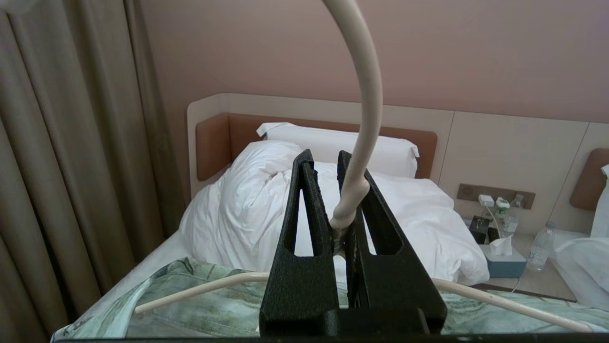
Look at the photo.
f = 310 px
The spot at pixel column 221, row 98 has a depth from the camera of 175 cm.
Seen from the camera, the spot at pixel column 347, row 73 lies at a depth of 160 cm.
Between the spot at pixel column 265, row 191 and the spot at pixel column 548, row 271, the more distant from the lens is the spot at pixel column 548, row 271.
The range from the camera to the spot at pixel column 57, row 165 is 143 cm.
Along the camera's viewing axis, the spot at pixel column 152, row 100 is 188 cm out.
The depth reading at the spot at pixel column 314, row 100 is 165 cm.
